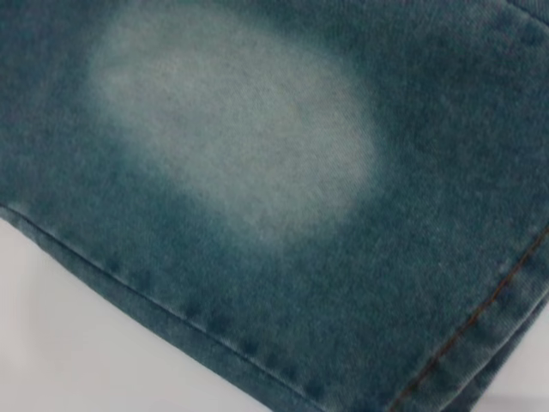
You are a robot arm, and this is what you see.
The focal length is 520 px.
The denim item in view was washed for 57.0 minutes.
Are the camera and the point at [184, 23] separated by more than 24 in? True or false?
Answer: False
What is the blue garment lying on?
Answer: a white surface
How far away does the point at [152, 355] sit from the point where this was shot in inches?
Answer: Around 10.0 in
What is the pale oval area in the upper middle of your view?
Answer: a faded patch on the fabric
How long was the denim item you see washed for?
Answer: The denim item was washed for 57.0 minutes.
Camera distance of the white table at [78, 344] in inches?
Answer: Around 10.7 in
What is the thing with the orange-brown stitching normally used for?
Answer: wearing as clothing
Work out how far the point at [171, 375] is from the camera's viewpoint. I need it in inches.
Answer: Around 9.8 in
